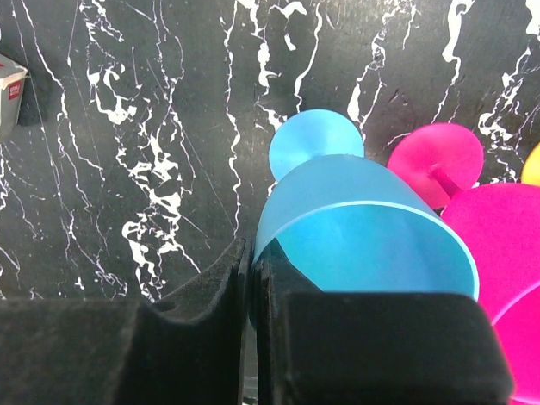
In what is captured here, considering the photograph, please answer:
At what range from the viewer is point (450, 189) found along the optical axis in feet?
0.782

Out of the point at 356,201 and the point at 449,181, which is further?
the point at 449,181

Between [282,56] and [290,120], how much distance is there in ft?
0.145

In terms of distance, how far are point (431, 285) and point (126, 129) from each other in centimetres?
24.1

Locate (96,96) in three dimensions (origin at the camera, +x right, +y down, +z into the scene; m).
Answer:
(-0.132, -0.081, 0.256)

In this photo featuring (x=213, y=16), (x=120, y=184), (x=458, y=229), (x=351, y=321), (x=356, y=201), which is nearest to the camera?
(x=351, y=321)

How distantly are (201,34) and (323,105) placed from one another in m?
0.099

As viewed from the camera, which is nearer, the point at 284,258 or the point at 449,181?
the point at 284,258

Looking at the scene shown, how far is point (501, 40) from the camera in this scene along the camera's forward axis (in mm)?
223

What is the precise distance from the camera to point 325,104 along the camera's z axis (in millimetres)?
250

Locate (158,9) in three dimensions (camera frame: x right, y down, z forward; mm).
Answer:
(-74, -129, 226)

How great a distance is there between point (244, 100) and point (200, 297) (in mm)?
200

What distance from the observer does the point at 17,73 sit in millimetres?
236

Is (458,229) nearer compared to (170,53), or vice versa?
(458,229)

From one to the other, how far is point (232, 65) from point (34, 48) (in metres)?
0.143

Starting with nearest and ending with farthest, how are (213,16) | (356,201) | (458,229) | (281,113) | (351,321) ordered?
(351,321) < (356,201) < (458,229) < (213,16) < (281,113)

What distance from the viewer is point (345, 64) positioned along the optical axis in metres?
0.236

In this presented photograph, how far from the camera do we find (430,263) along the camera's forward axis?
0.139 meters

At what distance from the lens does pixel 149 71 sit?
0.246 metres

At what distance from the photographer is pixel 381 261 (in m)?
0.164

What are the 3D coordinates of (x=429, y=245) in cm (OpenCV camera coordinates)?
(6.6, 1.8, 13.9)

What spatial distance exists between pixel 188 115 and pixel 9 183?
0.590 ft

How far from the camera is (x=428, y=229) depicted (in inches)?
5.41
